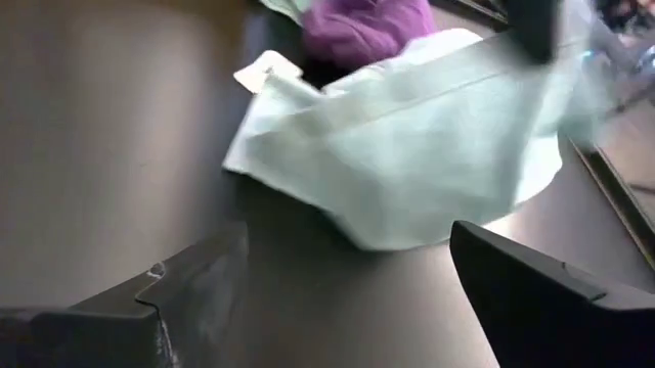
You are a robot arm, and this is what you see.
(1) What's the depth to the spot at (471, 15), in metres?
Solution: roughly 0.570 m
(2) Estimate the distance between the camera and the spot at (310, 223). [metres]
Solution: roughly 0.217 m
(3) does the spot at (280, 258) sit closer to the lens than the spot at (463, 291) does
Yes or no?
Solution: yes
